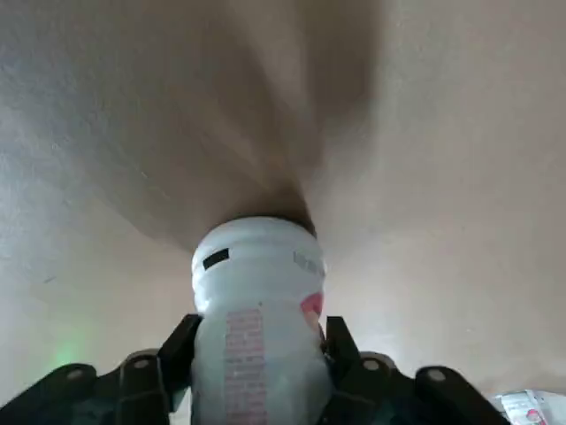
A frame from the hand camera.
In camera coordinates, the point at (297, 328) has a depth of 4.8 in.
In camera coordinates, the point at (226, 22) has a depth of 3.3 in.
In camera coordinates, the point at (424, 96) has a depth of 4.2 in.
